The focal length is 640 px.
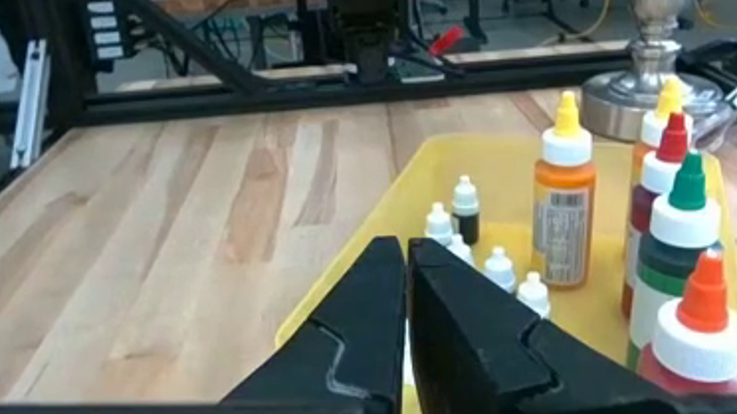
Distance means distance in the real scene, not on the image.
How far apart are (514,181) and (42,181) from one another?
17.75 inches

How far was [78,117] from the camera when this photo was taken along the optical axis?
2.456 feet

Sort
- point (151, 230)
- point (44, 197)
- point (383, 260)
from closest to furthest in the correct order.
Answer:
1. point (383, 260)
2. point (151, 230)
3. point (44, 197)

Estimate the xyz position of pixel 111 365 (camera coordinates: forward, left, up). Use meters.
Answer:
(0.369, 0.146, -0.090)

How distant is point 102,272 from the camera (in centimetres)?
45.9

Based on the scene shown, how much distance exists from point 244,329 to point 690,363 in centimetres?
25.1

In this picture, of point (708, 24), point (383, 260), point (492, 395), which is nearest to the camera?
point (492, 395)

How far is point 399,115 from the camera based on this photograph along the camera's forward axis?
2.314 ft

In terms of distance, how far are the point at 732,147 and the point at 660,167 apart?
0.29 metres

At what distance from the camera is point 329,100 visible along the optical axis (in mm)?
750

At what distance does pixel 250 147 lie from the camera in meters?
0.65

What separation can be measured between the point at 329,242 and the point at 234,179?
158mm

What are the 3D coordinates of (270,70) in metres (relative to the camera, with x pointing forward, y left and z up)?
(0.914, 0.141, 0.198)

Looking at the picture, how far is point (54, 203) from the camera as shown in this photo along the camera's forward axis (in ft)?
1.86

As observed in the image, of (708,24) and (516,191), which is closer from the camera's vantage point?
(516,191)

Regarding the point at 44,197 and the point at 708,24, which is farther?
the point at 708,24

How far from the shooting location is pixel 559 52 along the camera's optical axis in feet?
2.72

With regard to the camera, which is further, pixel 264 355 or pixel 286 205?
pixel 286 205

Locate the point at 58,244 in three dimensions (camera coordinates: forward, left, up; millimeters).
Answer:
(500, 243, -29)

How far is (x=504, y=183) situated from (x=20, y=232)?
1.276ft

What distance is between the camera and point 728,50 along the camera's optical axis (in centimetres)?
72.4

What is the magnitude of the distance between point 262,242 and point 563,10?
15.278ft

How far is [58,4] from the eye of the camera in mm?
694
